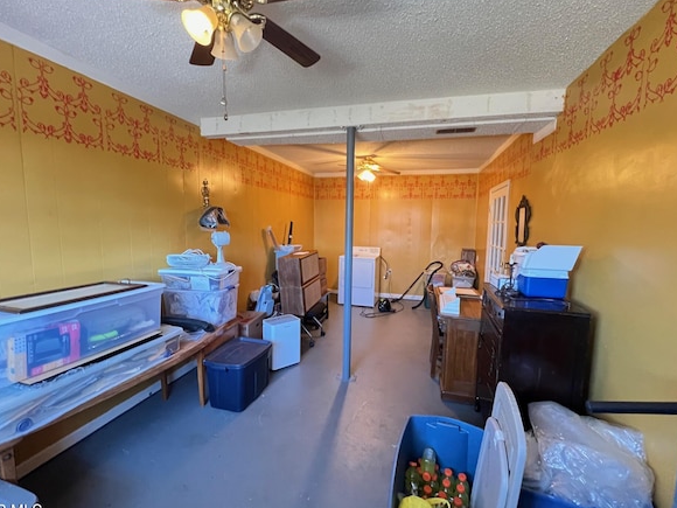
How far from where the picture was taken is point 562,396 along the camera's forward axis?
4.97 ft

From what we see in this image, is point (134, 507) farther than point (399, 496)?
Yes

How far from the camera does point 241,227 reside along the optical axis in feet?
11.7

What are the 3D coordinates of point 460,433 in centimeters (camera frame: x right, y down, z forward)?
(65, 96, 153)

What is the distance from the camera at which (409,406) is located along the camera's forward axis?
2306mm

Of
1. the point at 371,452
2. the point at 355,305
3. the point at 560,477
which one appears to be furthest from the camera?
the point at 355,305

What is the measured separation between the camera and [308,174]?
5.61 meters

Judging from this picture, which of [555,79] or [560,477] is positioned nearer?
[560,477]

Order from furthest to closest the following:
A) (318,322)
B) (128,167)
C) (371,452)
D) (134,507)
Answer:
1. (318,322)
2. (128,167)
3. (371,452)
4. (134,507)

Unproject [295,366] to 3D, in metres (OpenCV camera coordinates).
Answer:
(-0.43, 1.15, 2.99)

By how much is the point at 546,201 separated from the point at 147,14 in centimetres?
269

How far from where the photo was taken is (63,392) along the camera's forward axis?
1.41 m

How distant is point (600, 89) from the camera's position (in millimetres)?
1578

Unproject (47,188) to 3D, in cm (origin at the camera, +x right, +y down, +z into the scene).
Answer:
(-173, -39, 179)

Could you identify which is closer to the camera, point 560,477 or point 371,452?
point 560,477

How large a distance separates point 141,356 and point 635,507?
2.44 metres

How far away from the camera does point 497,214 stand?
11.7 feet

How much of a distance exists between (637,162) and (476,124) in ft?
4.15

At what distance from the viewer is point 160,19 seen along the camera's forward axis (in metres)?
1.47

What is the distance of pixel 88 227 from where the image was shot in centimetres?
199

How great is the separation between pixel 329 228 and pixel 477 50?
4389 millimetres

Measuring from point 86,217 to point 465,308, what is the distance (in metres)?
2.85

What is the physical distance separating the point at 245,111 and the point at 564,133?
254 cm
